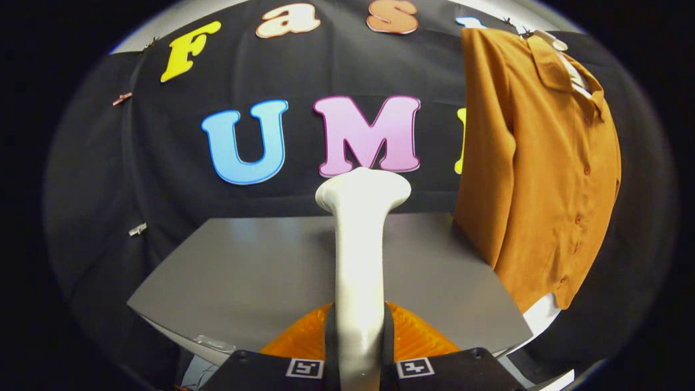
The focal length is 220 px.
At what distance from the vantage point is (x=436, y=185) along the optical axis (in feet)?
2.529

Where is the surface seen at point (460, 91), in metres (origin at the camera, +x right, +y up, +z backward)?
(0.412, 0.462, -0.655)

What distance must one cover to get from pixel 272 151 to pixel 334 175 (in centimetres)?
22.7

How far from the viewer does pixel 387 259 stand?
0.280 metres

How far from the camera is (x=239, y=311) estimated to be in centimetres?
19.5

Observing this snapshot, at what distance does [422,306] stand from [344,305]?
129 mm

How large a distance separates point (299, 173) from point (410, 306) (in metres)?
0.611

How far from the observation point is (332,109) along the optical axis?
2.138 ft

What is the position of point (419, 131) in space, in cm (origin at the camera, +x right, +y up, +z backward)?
(24.3, 25.6, -69.6)

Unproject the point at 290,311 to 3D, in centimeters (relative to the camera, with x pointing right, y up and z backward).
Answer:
(-6.5, -14.2, -19.9)

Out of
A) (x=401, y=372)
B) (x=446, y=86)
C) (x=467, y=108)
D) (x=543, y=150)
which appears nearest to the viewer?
(x=401, y=372)

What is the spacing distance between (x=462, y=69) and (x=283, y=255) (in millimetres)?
913

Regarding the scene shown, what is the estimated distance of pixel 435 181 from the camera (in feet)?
2.512

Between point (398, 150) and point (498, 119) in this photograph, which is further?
point (398, 150)

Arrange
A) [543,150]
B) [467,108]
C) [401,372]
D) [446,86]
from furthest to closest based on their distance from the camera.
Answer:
[446,86] > [467,108] > [543,150] > [401,372]

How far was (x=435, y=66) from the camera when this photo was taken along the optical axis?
2.029ft

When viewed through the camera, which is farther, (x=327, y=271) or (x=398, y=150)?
(x=398, y=150)

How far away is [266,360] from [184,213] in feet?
2.871

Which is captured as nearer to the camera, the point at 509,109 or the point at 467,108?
the point at 509,109

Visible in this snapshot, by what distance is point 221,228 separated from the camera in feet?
1.276

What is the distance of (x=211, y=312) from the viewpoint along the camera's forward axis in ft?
0.617

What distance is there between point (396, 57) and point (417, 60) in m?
0.077

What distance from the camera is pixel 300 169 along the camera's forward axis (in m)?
0.714
